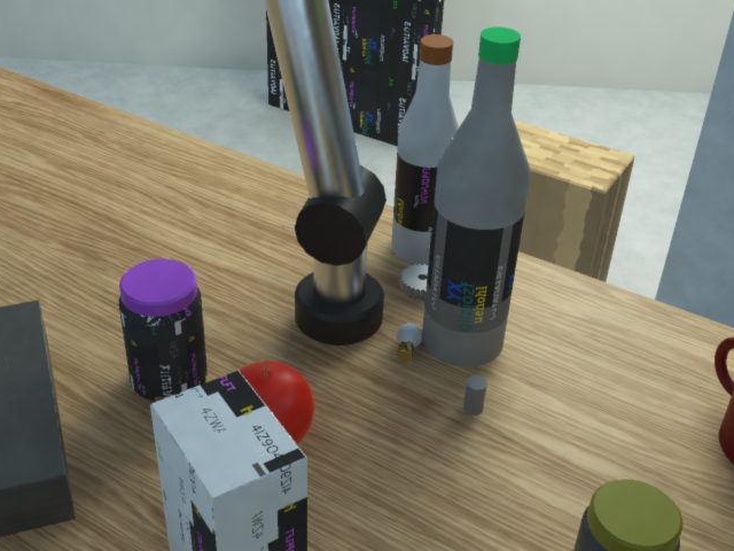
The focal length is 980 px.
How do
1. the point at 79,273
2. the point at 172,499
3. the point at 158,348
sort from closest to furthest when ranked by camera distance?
1. the point at 172,499
2. the point at 158,348
3. the point at 79,273

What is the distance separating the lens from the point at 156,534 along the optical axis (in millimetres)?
725

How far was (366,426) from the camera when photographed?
0.824m

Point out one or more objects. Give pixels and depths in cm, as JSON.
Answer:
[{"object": "bottle", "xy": [477, 216], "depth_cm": 79.1}, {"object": "bulb", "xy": [407, 341], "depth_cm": 88.5}, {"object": "cap", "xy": [475, 395], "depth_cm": 82.5}, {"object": "jar", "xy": [163, 328], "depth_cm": 78.0}]

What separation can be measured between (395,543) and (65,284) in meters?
0.441

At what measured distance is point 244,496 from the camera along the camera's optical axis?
56.4cm

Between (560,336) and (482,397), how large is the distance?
0.452 ft

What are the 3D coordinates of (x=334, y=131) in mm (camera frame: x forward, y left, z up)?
(795, 27, 117)

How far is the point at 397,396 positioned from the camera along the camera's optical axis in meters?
0.854

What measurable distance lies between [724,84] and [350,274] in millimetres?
1241

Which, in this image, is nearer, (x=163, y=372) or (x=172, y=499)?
(x=172, y=499)

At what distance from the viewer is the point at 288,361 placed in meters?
0.885

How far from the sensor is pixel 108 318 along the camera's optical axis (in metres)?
0.923

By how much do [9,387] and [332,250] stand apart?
0.289m

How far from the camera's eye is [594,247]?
2048mm

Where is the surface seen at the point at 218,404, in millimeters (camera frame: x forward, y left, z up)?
(610, 93, -81)

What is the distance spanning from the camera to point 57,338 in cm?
89.8
